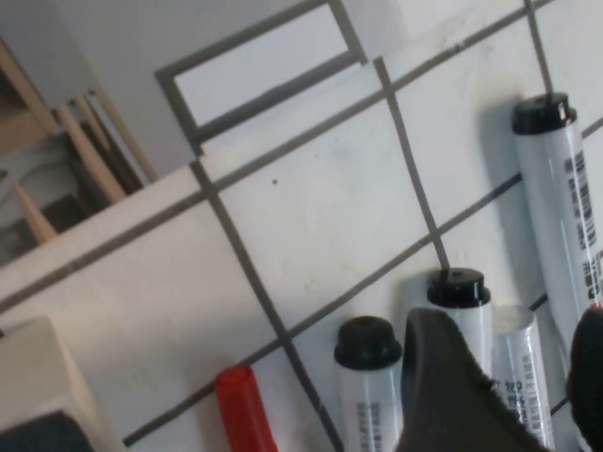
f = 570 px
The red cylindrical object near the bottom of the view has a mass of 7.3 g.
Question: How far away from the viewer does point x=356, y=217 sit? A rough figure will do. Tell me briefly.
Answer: Looks like 123mm.

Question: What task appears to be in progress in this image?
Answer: Picking up or sorting markers.

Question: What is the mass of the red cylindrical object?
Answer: The red cylindrical object has a mass of 7.3 g.

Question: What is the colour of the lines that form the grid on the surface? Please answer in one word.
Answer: Grey

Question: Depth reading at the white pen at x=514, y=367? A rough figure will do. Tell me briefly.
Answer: Approximately 139mm.

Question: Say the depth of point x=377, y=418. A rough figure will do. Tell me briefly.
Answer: Its depth is about 121mm.

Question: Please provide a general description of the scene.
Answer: A pale surface marked with a grid of dark lines is seen from above, with several white, marker-like cylinders lying on it, some of which have black ends. A red cylindrical object lies near the bottom, and thin wooden-looking pieces are visible at the left. Dark, blurred gripper fingers extend into the lower part of the view.

